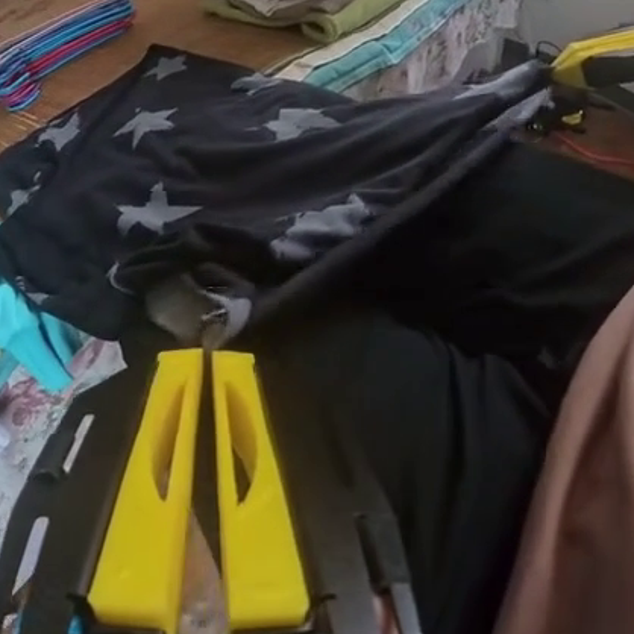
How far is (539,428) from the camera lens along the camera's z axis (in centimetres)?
17.7

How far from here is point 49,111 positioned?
53.9 centimetres

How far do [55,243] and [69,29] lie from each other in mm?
561

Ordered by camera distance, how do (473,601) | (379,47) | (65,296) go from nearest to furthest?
(473,601)
(65,296)
(379,47)

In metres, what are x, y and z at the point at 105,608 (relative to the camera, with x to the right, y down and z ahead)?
(-0.031, 0.046, 0.051)

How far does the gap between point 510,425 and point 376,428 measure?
60mm

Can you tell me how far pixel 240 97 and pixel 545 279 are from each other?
0.364 m

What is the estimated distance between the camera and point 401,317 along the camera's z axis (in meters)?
0.259

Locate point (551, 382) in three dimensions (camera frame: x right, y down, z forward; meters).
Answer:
(0.114, 0.029, 0.193)

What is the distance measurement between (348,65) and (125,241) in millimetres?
443

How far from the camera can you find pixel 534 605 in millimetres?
118

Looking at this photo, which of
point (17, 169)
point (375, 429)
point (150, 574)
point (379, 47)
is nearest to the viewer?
point (150, 574)

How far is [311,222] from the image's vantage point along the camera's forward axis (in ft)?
0.858

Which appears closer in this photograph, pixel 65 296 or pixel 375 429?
pixel 375 429

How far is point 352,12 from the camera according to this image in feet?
1.891

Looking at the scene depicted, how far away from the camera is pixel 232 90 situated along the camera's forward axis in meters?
0.466

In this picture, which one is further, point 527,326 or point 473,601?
point 527,326

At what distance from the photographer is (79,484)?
0.069 meters

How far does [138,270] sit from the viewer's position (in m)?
0.269

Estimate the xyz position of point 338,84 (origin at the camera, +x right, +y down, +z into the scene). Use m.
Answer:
(0.044, -0.328, 0.570)

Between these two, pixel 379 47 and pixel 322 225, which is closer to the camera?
pixel 322 225

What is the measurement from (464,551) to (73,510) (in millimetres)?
139

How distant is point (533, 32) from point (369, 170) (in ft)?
5.142
